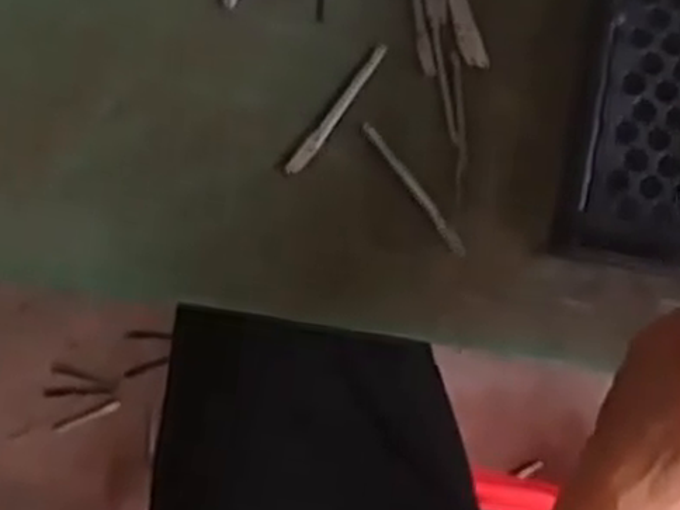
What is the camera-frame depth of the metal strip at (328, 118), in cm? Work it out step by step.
Opposite edges: (386, 45), (286, 175)
Actual size parallel to the image plane: about 6.8 cm
Size in pixels = sqrt((386 - 286)^2 + (175 - 45)^2) = 164 px
Focal length: about 1050 px
Depth = focal length * actual size / size in pixels = 1050 * 6.8 / 164 = 43.5 cm
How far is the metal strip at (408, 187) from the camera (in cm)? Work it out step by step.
Opposite edges: (363, 123), (462, 253)
Actual size parallel to the image plane: about 6.8 cm
Size in pixels = sqrt((462 - 363)^2 + (253 - 123)^2) = 163 px
Depth = focal length * actual size / size in pixels = 1050 * 6.8 / 163 = 43.8 cm
